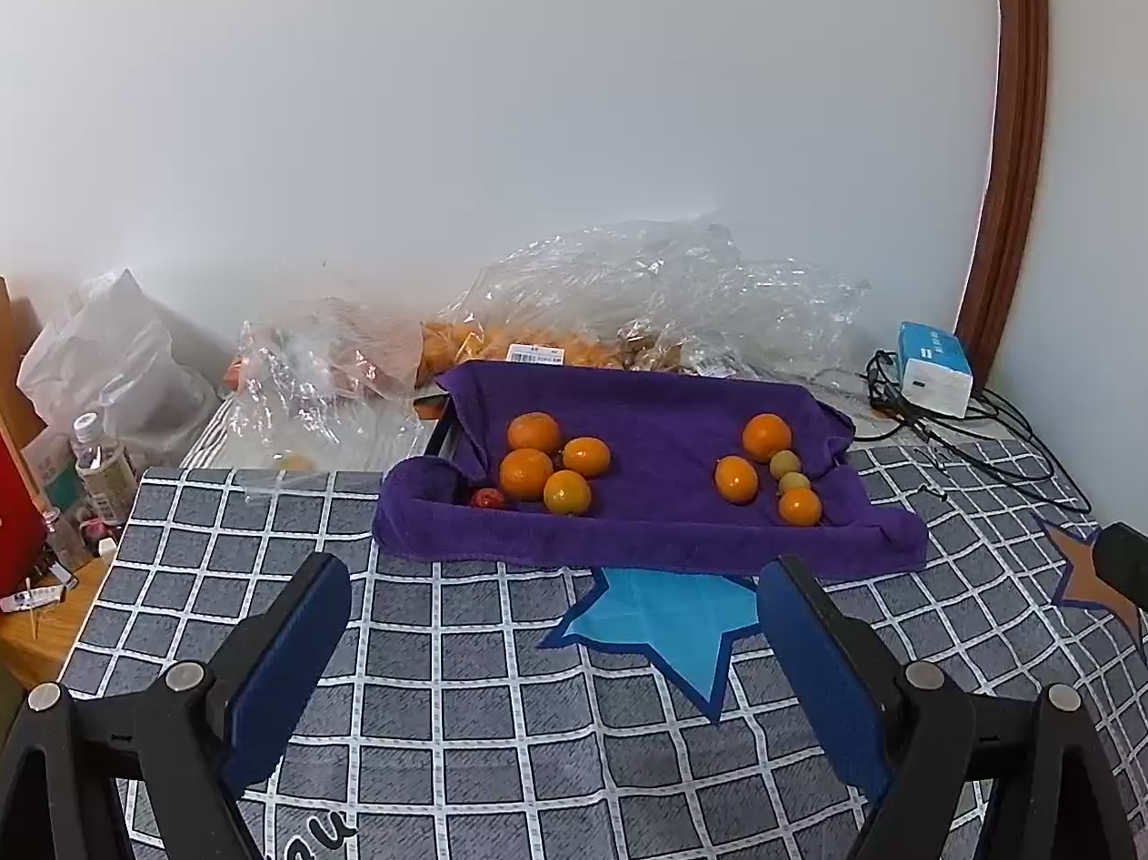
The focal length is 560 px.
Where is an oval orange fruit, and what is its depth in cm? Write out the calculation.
Position in the image: (525, 471)
Edge pixels: (512, 498), (535, 448)
Span in the image = sqrt((535 - 512)**2 + (498 - 448)**2) = 55 px
True span ~ 3.9 cm
Depth = focal length * true span / span in the image = 560 * 3.9 / 55 = 39.7 cm
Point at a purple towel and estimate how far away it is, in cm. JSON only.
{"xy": [723, 537], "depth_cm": 33.9}
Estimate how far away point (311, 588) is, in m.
0.092
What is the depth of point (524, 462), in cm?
39.6
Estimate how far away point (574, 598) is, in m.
0.332
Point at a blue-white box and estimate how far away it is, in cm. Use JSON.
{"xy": [934, 369], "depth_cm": 52.5}
